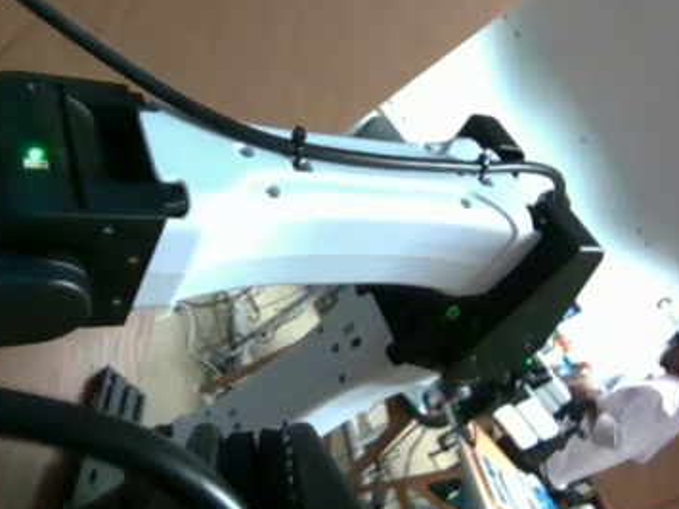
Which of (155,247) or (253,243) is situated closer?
(155,247)

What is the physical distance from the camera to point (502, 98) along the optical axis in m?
3.886

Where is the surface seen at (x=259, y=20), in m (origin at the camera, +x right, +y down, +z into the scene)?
(-0.107, -0.308, 0.800)

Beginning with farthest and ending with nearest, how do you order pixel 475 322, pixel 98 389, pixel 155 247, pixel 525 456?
pixel 525 456, pixel 98 389, pixel 475 322, pixel 155 247

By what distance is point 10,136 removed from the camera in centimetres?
18.0

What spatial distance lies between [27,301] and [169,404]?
2323mm

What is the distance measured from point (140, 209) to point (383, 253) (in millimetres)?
117

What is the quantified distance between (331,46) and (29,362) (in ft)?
1.800

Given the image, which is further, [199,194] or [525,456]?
[525,456]

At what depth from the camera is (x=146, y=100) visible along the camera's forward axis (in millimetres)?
225

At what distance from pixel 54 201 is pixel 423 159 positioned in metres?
0.171

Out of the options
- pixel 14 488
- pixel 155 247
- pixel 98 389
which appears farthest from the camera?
pixel 98 389

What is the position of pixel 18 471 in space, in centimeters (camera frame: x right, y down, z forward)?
(-27.7, 18.8, 50.7)

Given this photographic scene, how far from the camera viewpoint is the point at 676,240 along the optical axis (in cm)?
437.6

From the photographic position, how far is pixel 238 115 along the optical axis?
86.1cm

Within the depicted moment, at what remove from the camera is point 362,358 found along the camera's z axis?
366mm

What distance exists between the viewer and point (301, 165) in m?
0.247

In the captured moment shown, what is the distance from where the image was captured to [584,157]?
4087 mm

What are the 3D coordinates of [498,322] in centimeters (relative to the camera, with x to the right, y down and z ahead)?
(7.7, 3.3, 32.4)

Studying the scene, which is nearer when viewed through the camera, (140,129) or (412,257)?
(140,129)

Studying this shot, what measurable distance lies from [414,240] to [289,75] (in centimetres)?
62.8

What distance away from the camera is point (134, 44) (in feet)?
2.587

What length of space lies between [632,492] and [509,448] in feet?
7.713
